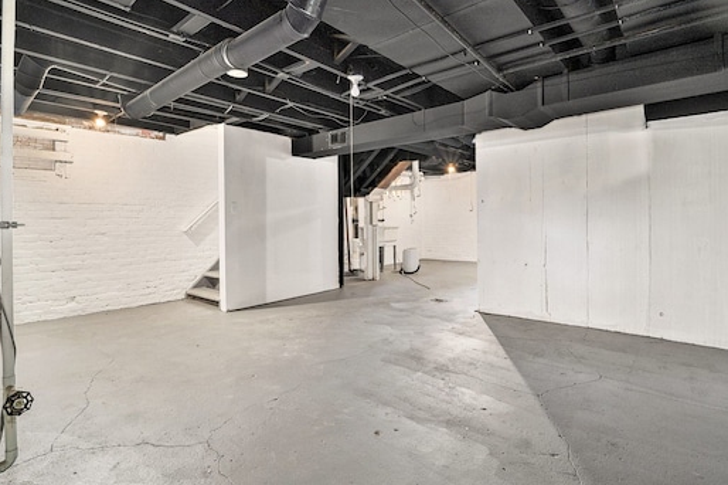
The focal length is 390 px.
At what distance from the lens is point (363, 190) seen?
8.07m

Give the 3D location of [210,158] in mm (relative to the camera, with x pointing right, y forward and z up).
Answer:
(-2329, 5696, 1280)

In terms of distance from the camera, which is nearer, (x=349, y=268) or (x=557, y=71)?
(x=557, y=71)

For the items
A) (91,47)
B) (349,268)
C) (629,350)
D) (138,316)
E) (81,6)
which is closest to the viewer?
(81,6)

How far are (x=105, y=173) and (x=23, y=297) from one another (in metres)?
1.62

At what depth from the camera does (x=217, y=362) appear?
9.92 feet

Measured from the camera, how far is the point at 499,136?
4477 millimetres

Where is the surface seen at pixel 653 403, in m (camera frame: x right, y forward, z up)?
(1.70, 2.44, -0.94)

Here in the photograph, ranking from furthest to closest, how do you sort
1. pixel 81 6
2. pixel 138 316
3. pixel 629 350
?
pixel 138 316
pixel 629 350
pixel 81 6

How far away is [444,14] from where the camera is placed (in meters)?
2.24

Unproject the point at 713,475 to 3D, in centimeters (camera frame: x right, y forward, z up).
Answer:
(146, 177, -97)

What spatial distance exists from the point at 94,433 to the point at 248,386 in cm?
86

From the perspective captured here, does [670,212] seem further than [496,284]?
No

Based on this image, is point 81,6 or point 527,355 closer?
point 81,6

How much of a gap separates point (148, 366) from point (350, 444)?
1.85 meters

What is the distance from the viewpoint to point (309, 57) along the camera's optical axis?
2.81 metres

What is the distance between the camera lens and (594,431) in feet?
6.93

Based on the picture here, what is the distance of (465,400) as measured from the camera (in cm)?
244

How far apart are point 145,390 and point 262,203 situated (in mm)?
2916

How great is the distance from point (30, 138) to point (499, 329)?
17.7 ft

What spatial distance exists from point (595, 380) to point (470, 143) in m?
4.75

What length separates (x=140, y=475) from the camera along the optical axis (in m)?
1.70

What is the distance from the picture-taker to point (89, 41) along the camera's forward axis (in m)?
2.45
